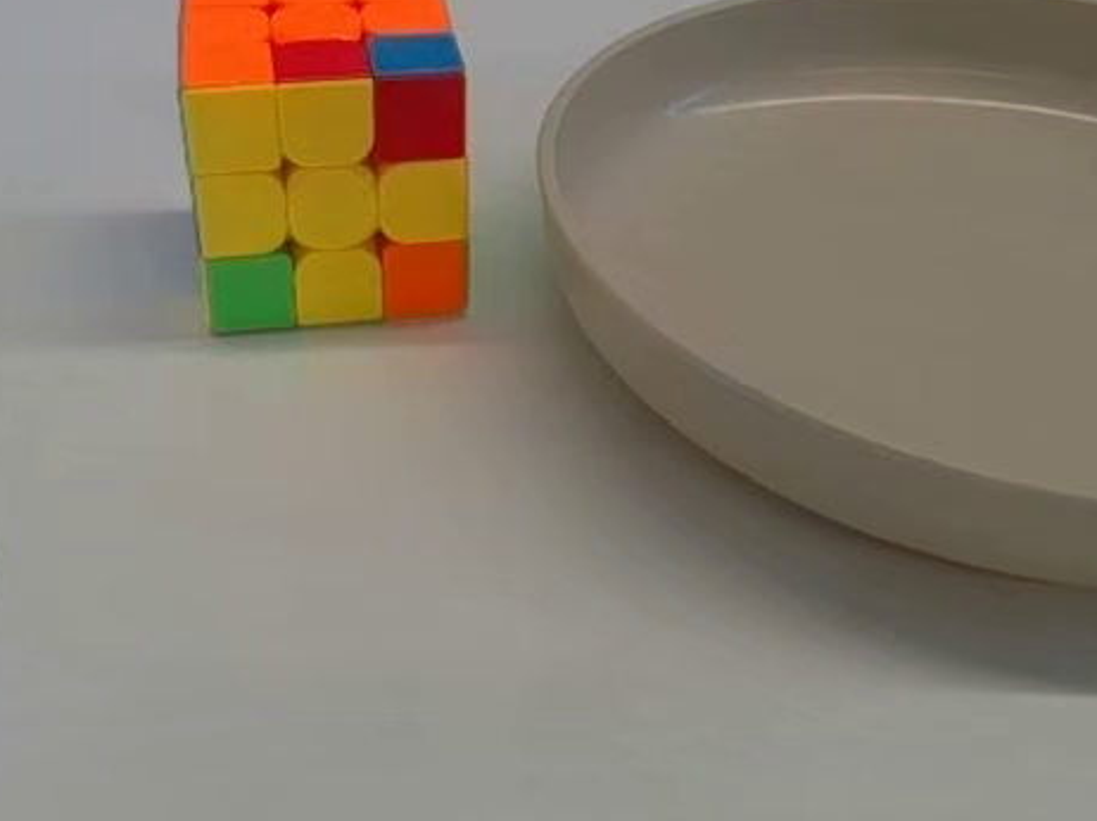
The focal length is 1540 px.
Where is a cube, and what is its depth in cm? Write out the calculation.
Position in the image: (316, 48)
Endpoints: (186, 156), (465, 135)
Span in pixels = √((465 - 186)² + (156 - 135)²) = 280 px
Physical span ≈ 5.5 cm
Distance from the camera = focal length · physical span / span in pixels = 1540 · 5.5 / 280 = 30.2 cm
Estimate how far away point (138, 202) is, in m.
0.366
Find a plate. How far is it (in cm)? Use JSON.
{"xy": [1015, 245], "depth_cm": 34.7}
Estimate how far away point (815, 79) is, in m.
0.386
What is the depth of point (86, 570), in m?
0.269
